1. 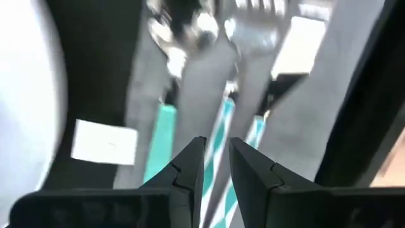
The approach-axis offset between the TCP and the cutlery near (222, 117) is 2.4 cm.
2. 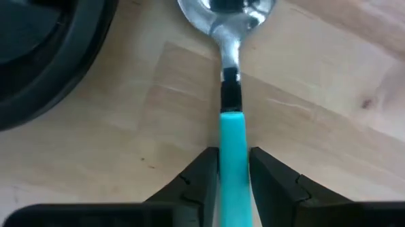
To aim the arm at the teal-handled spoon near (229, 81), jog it 0.6 cm left and 3.9 cm up.
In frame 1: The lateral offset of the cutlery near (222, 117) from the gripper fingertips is 0.2 cm right.
